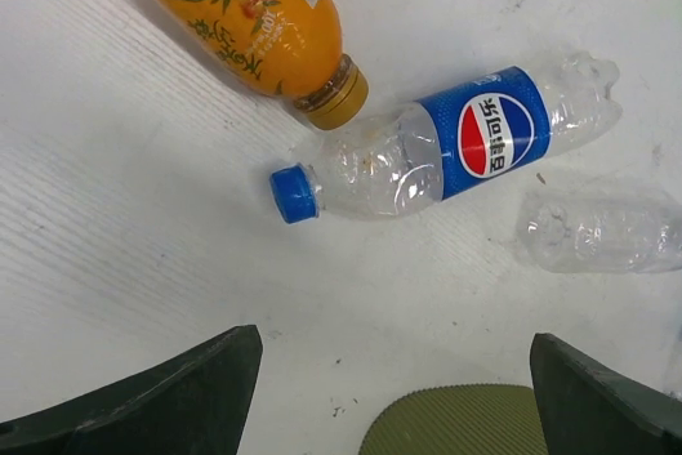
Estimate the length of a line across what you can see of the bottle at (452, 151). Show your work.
Physical size ≈ 5.7 cm
Endpoints: (433, 95), (465, 189)
Size in pixels = √((465 - 433)² + (189 - 95)²) = 99 px
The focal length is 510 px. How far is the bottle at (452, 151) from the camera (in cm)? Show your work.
Distance from the camera = focal length · physical size / size in pixels = 510 · 5.7 / 99 = 29.4 cm
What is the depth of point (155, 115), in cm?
26.5
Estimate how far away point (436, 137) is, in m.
0.285
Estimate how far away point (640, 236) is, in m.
0.379
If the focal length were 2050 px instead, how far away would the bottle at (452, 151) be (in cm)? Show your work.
Distance from the camera = focal length · physical size / size in pixels = 2050 · 5.7 / 99 = 118.0 cm
